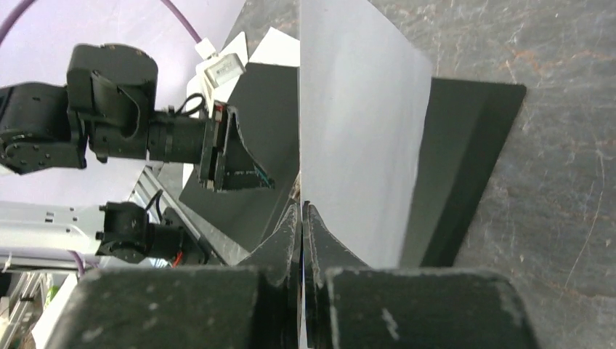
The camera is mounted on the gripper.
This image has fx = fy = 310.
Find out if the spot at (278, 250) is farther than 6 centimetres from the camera Yes
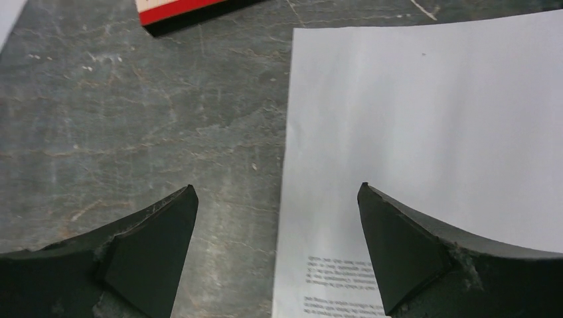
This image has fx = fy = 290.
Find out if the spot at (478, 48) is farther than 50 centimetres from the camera No
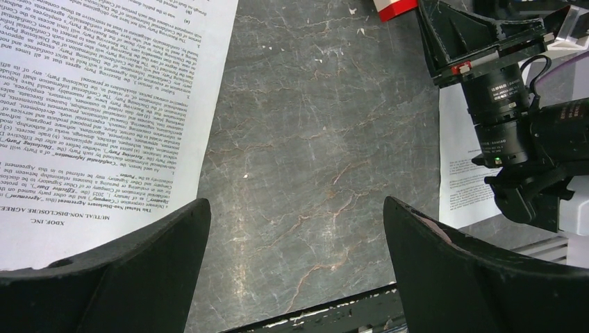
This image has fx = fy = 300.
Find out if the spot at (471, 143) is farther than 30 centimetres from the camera Yes
